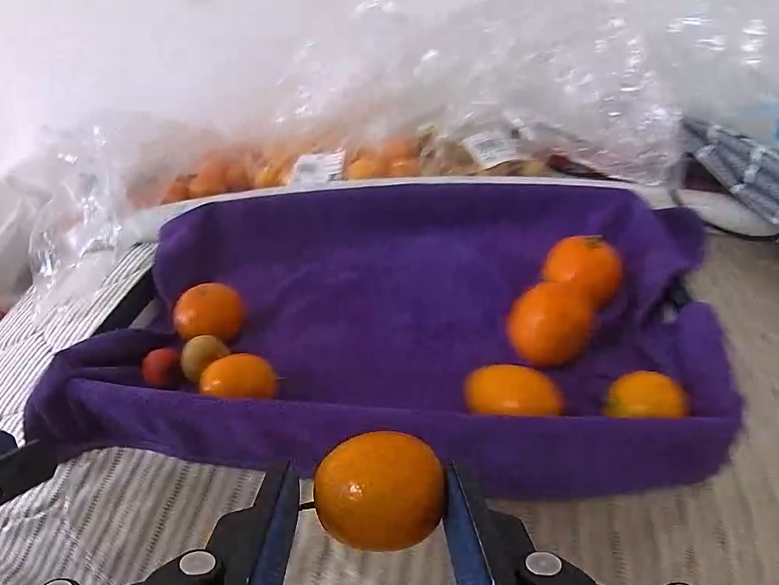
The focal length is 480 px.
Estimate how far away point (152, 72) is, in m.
0.445
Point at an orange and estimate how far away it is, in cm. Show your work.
Position in the image: (380, 490)
Edge pixels: (314, 491), (444, 491)
Size in the image = 444 - 314 = 130 px
Real size ~ 3.1 cm
Depth = focal length * real size / size in the image = 480 * 3.1 / 130 = 11.4 cm
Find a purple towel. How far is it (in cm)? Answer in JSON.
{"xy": [376, 295], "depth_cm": 28.1}
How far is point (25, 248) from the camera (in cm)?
49.5
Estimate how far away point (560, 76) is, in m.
0.330
